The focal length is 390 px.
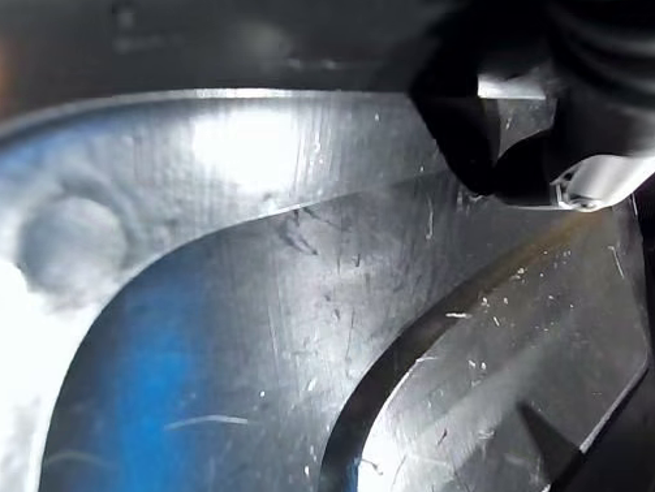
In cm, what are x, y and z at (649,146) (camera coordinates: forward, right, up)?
(5.0, 4.4, 1.4)

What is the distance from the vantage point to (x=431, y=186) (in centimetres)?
8.3

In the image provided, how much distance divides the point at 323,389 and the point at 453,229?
0.046 meters

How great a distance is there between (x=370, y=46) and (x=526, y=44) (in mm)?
30

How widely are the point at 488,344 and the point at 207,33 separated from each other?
85mm

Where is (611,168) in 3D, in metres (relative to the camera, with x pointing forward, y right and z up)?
(0.058, 0.045, 0.012)

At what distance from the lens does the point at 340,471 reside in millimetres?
67

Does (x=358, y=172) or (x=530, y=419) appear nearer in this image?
(x=358, y=172)

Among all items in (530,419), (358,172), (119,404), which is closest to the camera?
(119,404)

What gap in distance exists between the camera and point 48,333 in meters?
0.045

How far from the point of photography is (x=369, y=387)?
73 millimetres

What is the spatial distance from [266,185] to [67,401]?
3.5 centimetres

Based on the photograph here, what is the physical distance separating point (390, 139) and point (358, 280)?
0.089ft

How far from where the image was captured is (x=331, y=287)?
6.8 cm

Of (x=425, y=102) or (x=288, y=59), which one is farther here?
(x=425, y=102)

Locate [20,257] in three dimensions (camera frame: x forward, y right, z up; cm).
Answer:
(4.4, -3.1, -0.1)

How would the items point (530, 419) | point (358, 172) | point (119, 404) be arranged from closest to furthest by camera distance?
point (119, 404) → point (358, 172) → point (530, 419)

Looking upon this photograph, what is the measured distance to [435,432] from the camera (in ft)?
0.276

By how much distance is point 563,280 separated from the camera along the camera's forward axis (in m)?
0.111

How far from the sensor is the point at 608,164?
0.058 meters

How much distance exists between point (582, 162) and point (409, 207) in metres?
0.033

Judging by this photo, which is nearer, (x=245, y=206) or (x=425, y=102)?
(x=245, y=206)

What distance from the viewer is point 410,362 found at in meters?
0.078
